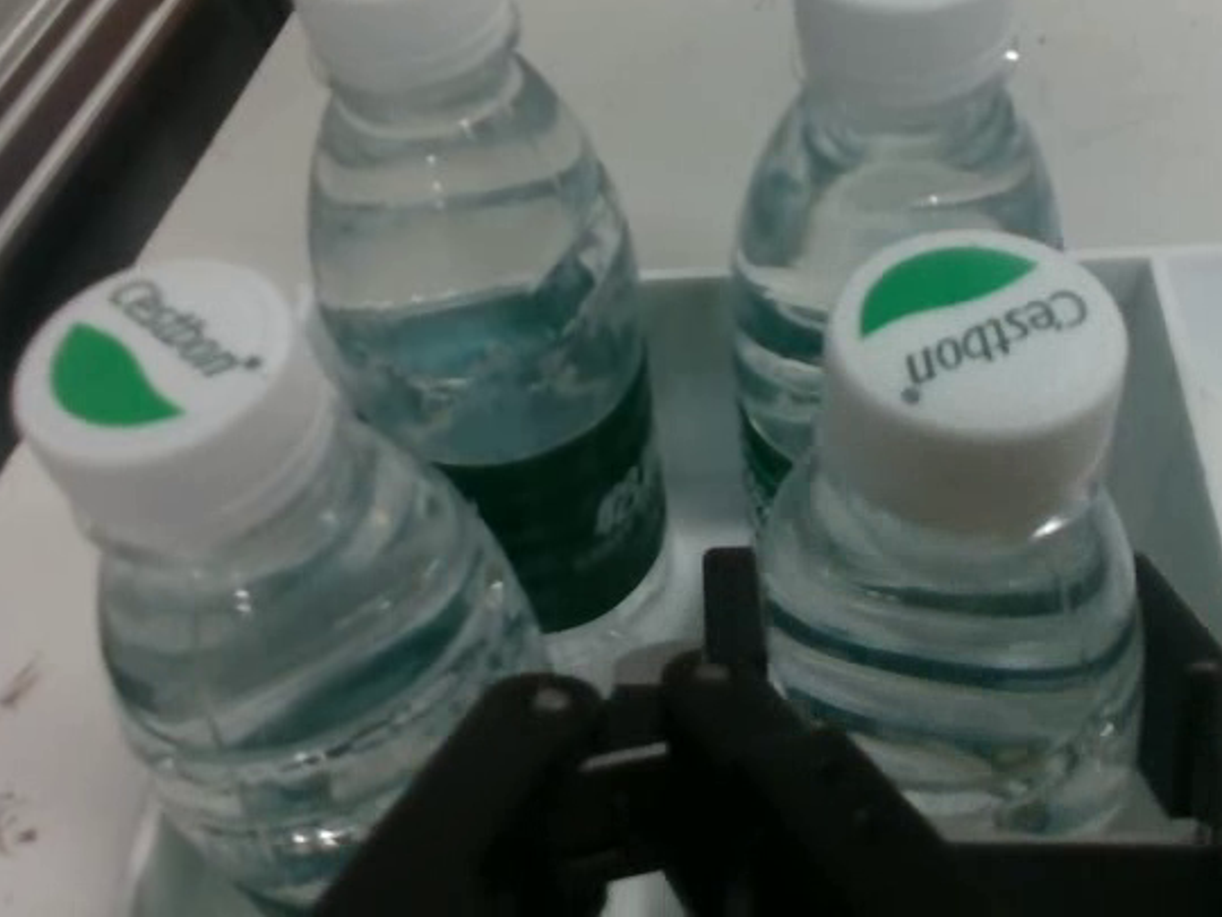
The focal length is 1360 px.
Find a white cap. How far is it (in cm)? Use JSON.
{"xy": [175, 408], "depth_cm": 14.7}
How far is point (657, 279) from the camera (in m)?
0.305
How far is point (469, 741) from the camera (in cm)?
12.2
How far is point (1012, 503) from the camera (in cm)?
14.4
